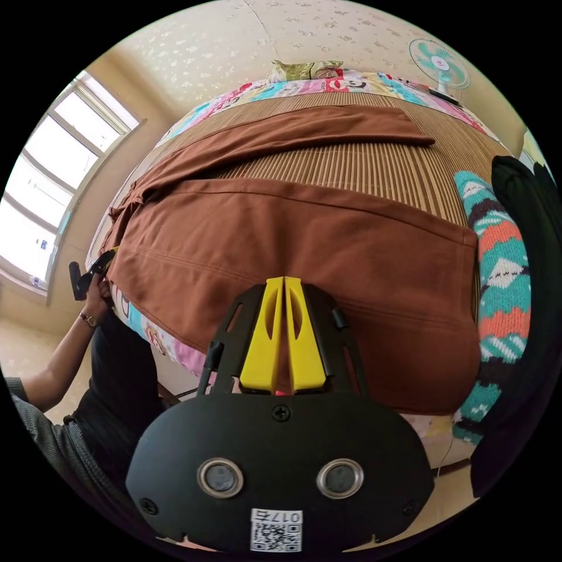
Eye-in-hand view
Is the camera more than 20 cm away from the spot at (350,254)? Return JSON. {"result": false}
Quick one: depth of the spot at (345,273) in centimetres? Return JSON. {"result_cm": 12.2}
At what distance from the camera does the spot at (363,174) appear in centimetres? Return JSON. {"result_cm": 14.2}
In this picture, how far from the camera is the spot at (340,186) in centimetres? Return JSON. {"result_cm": 14.7}
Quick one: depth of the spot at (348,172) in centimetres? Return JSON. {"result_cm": 14.8}
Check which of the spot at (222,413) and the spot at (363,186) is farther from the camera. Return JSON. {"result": "spot at (363,186)"}
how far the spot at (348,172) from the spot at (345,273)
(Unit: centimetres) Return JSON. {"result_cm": 12.4}
